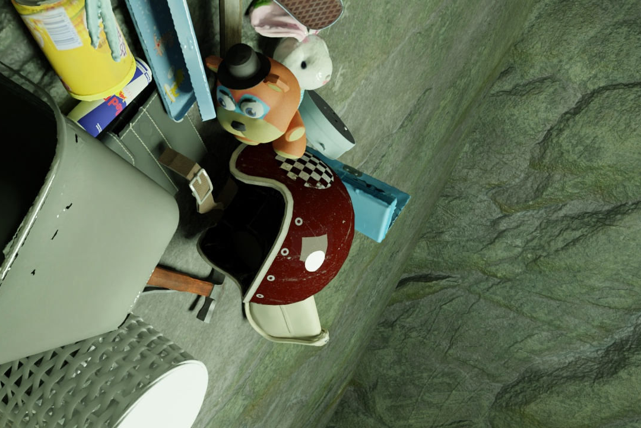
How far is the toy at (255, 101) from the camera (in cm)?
62.5
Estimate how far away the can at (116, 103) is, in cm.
53.8
